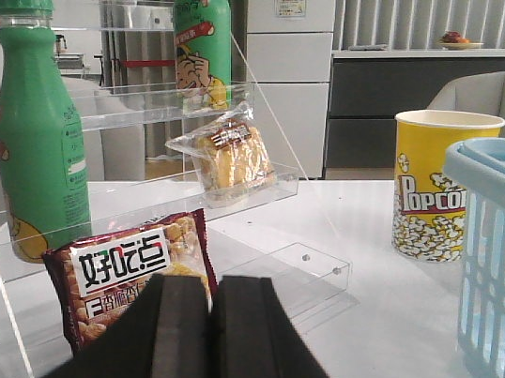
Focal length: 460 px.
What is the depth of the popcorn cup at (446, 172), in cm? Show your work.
Real size ≈ 19.8 cm
Endpoints: (441, 262), (451, 110)
Size in the image = √((451 - 441)² + (262 - 110)²) = 152 px
Depth = focal length × real size / size in the image = 460 × 19.8 / 152 = 59.9 cm
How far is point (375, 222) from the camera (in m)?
0.716
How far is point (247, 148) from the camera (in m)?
0.509
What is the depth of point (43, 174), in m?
0.353
